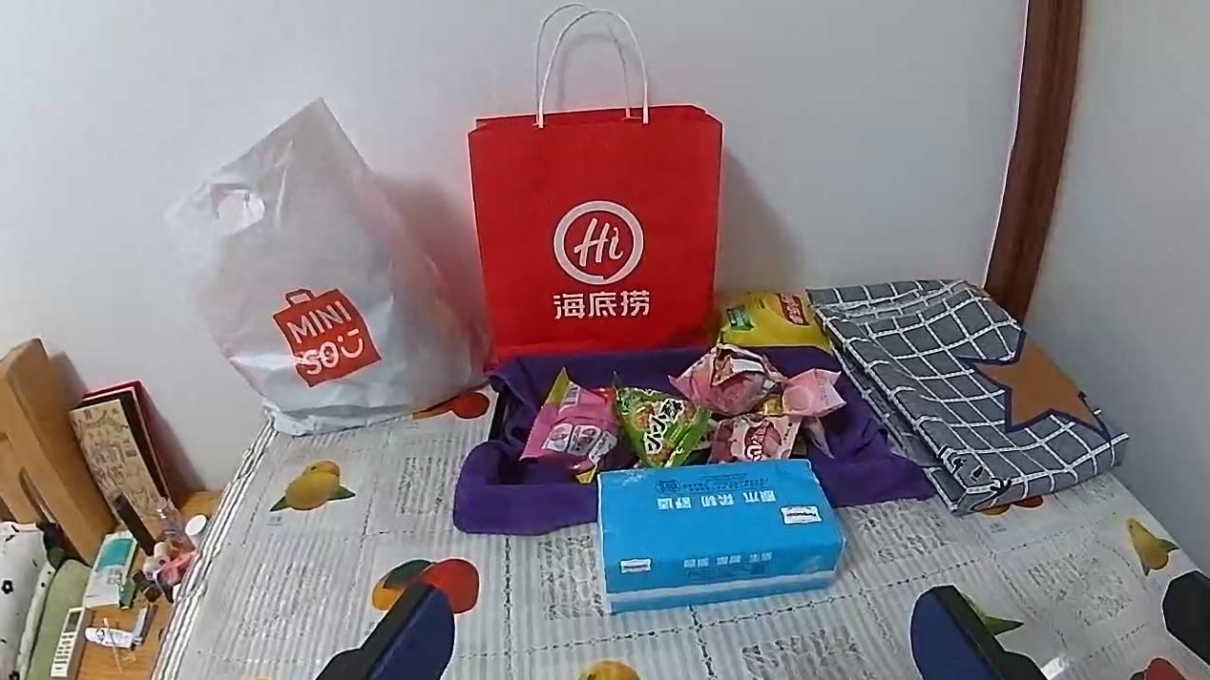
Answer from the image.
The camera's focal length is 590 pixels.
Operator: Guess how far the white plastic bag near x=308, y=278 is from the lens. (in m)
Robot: 0.425 meters
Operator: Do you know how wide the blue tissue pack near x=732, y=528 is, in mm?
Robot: 92 millimeters
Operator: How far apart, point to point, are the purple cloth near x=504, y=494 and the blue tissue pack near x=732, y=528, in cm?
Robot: 17.2 centimeters
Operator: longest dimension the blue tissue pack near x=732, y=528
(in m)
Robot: 0.152 meters
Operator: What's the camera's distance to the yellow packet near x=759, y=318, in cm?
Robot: 64.8 centimeters
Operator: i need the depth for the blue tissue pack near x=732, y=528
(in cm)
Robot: 36.3 centimeters
